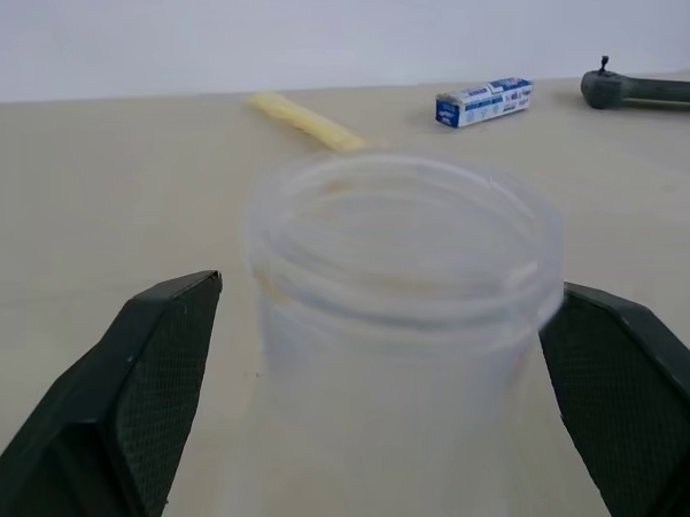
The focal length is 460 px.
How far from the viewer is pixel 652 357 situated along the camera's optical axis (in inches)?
2.55

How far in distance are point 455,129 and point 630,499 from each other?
0.489 meters

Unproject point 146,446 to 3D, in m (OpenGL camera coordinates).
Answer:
(-0.028, -0.027, -0.063)

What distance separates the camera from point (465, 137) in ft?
1.612

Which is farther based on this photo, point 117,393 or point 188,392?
point 188,392

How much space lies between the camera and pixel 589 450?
0.077 m

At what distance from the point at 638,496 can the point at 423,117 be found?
521 millimetres

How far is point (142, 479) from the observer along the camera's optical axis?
0.205 ft

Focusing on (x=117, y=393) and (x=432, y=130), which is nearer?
(x=117, y=393)

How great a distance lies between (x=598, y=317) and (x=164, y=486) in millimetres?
76

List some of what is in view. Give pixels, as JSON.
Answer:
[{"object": "bottle", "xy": [408, 328]}]

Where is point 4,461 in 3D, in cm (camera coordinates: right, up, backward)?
(-4.1, -2.4, -5.3)

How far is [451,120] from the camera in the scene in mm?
510

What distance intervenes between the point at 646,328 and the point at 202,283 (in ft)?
0.260

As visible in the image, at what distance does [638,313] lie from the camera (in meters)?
0.074

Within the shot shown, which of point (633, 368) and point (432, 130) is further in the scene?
point (432, 130)

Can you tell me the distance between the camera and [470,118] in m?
0.518

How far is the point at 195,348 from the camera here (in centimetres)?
8.4
